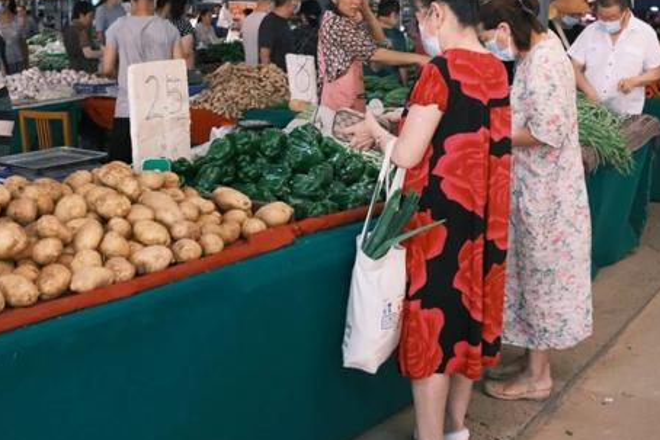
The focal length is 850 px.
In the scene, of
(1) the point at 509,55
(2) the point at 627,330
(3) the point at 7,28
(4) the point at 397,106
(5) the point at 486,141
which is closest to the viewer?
(5) the point at 486,141

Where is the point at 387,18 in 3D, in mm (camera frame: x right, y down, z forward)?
(654, -2303, 9670)

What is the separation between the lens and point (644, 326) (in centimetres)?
458

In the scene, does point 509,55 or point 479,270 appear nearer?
point 479,270

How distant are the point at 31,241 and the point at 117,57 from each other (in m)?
3.42

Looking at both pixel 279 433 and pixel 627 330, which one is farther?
pixel 627 330

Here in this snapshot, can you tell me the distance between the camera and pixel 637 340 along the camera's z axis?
437 centimetres

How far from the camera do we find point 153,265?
7.20 feet

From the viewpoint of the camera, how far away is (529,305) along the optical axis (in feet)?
10.9

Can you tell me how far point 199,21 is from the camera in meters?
16.3

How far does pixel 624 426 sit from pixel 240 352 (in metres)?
1.84

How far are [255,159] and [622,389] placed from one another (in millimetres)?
1964

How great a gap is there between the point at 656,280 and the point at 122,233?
12.6ft

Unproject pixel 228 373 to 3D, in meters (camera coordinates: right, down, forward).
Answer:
(-0.28, 0.43, 2.36)

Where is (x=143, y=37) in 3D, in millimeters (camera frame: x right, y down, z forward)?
(-1142, -1119, 5165)

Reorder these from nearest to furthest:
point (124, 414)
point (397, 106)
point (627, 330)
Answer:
point (124, 414)
point (627, 330)
point (397, 106)

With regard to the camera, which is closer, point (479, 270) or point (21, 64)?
point (479, 270)

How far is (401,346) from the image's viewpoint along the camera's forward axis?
2625 millimetres

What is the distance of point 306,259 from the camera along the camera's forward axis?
257cm

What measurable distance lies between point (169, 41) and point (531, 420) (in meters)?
3.19

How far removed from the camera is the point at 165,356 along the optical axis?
214 centimetres

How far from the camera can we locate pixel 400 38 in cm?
1145

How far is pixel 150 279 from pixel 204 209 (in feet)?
1.62
